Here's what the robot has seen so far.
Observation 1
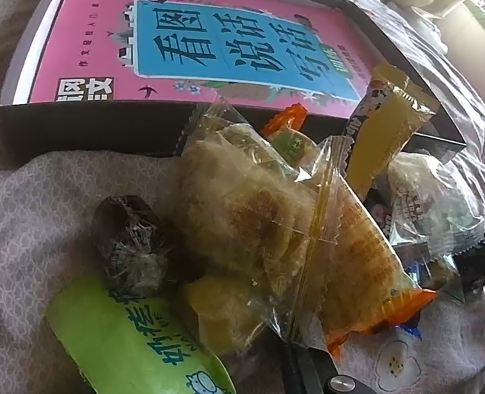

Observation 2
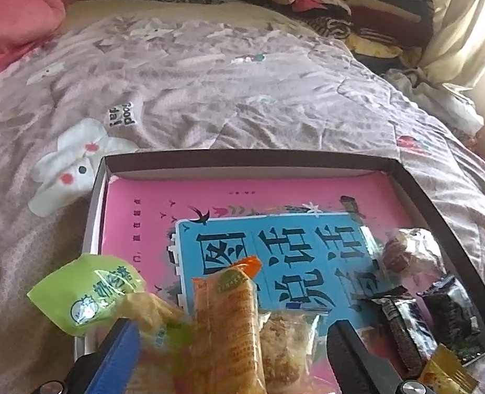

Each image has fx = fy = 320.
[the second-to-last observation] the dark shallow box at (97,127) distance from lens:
0.117 meters
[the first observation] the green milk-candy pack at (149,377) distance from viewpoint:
0.068 meters
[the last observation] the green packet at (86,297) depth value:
0.154 meters
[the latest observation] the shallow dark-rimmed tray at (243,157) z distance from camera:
0.296 meters
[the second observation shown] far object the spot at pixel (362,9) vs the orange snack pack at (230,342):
the spot at pixel (362,9)
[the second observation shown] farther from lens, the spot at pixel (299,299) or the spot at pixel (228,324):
the spot at pixel (299,299)
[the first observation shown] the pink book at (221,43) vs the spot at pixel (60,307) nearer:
the spot at pixel (60,307)
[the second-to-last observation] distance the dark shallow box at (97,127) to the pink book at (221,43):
0.132 meters
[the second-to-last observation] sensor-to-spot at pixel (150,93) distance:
0.163 meters
